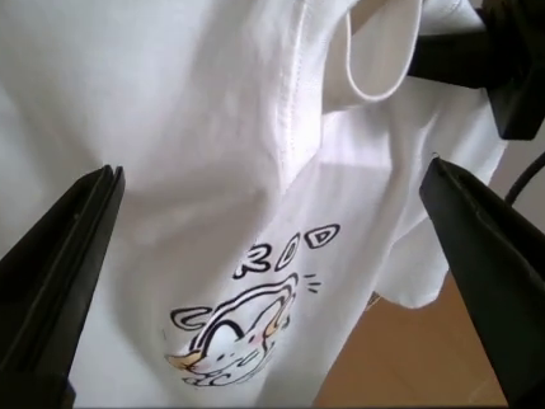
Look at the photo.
Is the spot at 444,313 less than 2 feet from the camera? Answer yes or no.
Answer: no
Find the depth of the spot at 451,314.
Answer: about 4.5 feet
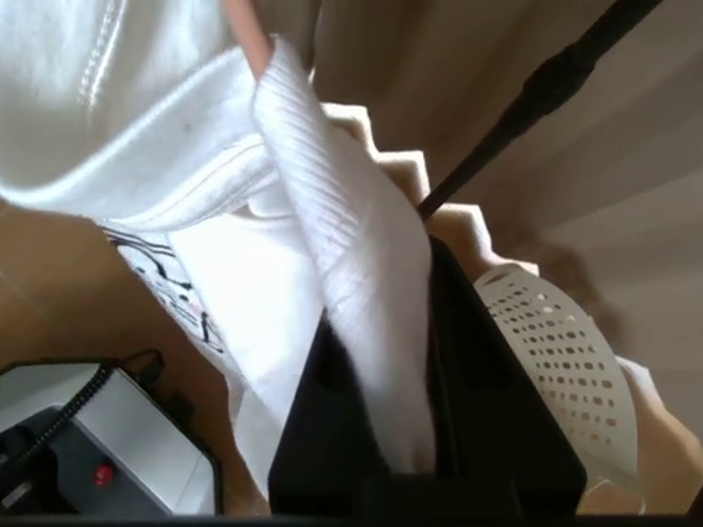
Is the spot at 681,136 less than 4 feet from the camera? Answer yes or no.
Answer: yes
Find the depth of the spot at 500,230.
Answer: about 3.8 feet
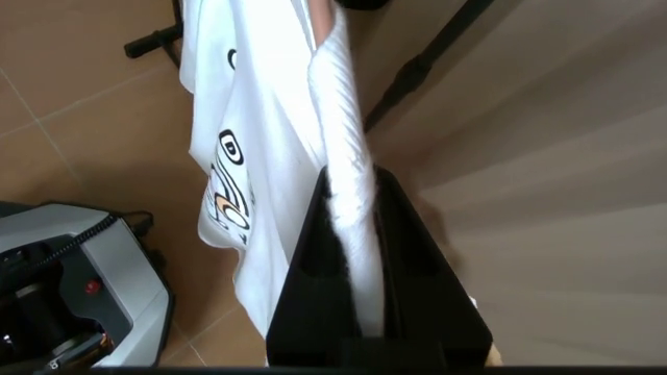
Is the spot at 581,57 less than 0.7 feet from the camera? Answer yes or no.
Answer: no
Find the depth of the spot at 136,102.
Answer: about 3.6 feet
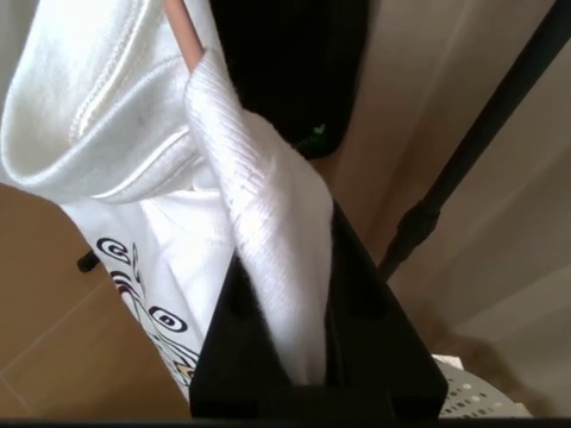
Is the spot at 456,386 less than 1 foot from the camera? Answer yes or no.
Answer: no
Find the depth of the spot at 125,383.
Answer: about 3.3 feet
